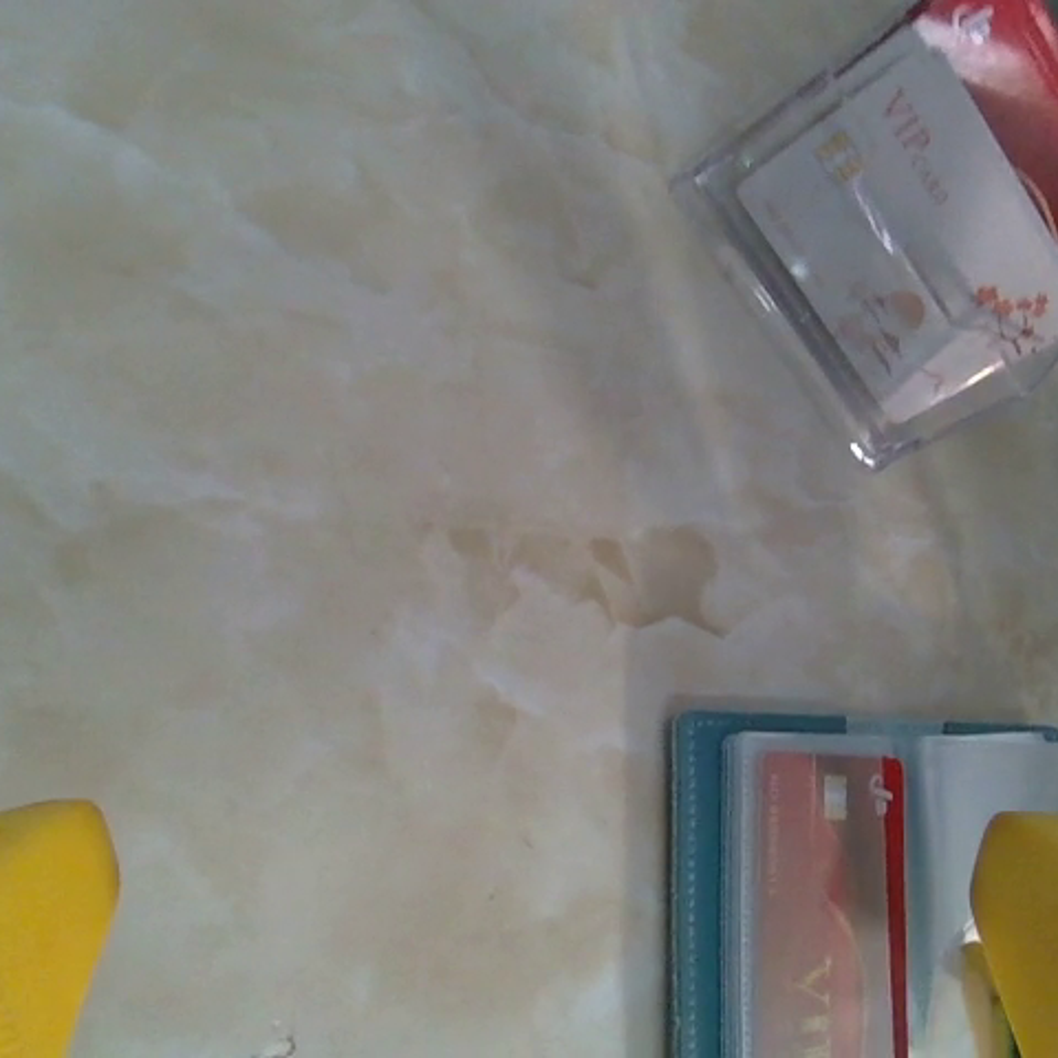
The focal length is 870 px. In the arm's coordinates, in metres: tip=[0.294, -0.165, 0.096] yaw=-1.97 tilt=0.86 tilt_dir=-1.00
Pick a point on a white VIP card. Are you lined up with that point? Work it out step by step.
White VIP card: at (895, 210)
Where the gripper would land if it went straight down: (297, 801)
Offset right in the image ≈ 0.140 m
Offset up in the image ≈ 0.151 m
Image right, in the arm's axes = (cos(yaw), sin(yaw)) = (cos(-1.97), sin(-1.97)) = (-0.389, -0.921)
Image up, in the arm's axes = (-sin(yaw), cos(yaw)) = (0.921, -0.389)
Move = offset right * image right + offset up * image up = 0.140 * (-0.389, -0.921) + 0.151 * (0.921, -0.389) = (0.085, -0.188) m
Target = tip + move = (0.294, -0.165) + (0.085, -0.188) = (0.379, -0.353) m
Distance to move = sqrt(0.085^2 + (-0.188)^2) = 0.206 m
Lined up (within 0.02 m)? 0.206 >= 0.02, so no
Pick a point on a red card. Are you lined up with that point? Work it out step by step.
Red card: at (1003, 45)
Where the gripper would land if it went straight down: (297, 801)
Offset right in the image ≈ 0.153 m
Offset up in the image ≈ 0.190 m
Image right, in the arm's axes = (cos(yaw), sin(yaw)) = (cos(-1.97), sin(-1.97)) = (-0.389, -0.921)
Image up, in the arm's axes = (-sin(yaw), cos(yaw)) = (0.921, -0.389)
Move = offset right * image right + offset up * image up = 0.153 * (-0.389, -0.921) + 0.190 * (0.921, -0.389) = (0.115, -0.215) m
Target = tip + move = (0.294, -0.165) + (0.115, -0.215) = (0.409, -0.380) m
Distance to move = sqrt(0.115^2 + (-0.215)^2) = 0.244 m
Lined up (within 0.02 m)? 0.244 >= 0.02, so no
